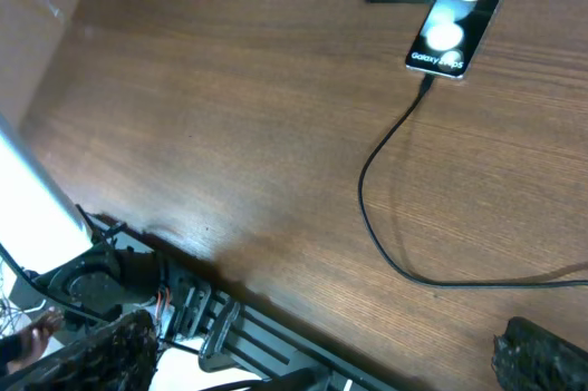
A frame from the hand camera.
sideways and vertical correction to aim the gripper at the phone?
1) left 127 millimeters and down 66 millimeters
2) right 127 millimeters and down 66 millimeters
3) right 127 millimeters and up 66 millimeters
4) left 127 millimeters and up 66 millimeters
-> 3
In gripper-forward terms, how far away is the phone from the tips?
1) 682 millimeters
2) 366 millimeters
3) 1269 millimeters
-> 2
